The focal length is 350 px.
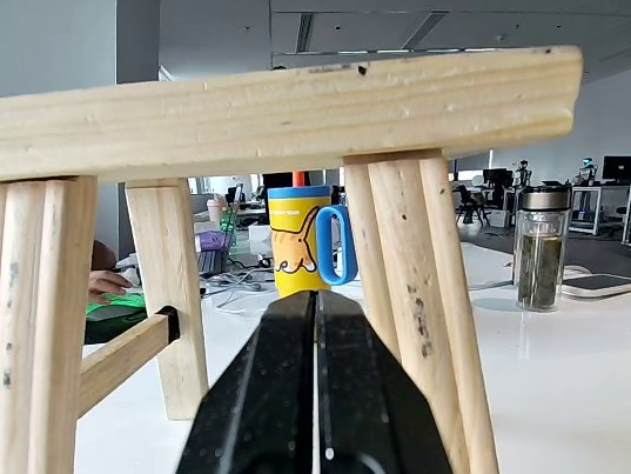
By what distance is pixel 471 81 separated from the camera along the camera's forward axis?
11.2 cm

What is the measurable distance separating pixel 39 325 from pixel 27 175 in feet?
0.177

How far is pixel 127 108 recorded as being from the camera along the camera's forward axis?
11.6 centimetres

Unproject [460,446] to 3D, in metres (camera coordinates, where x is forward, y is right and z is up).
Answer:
(0.120, 0.051, -0.074)

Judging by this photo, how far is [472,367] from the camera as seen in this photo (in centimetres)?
12.2

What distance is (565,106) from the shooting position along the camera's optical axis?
0.366 feet

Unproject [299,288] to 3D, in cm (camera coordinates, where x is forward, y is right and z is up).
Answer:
(46.6, -2.2, -6.9)

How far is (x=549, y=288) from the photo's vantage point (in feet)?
1.802

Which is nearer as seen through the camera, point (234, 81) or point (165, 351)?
point (234, 81)

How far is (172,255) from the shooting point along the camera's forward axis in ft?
0.821

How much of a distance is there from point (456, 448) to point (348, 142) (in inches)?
4.38

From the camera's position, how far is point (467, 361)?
12.2 centimetres

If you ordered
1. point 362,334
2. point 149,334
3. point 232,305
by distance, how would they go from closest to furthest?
point 362,334 → point 149,334 → point 232,305

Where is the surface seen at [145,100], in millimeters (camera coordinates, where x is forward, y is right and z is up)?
(116, -53, 42)

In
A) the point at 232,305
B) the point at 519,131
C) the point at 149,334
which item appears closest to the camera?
the point at 519,131

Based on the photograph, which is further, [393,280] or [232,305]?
[232,305]

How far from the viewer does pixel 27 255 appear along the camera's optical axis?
13.0 cm

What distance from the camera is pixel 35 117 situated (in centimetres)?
11.7

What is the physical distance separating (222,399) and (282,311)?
2.6cm

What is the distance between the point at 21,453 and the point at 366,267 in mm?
148

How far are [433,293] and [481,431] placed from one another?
0.052m

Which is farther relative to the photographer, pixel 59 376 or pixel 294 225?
pixel 294 225

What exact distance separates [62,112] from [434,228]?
0.127 metres
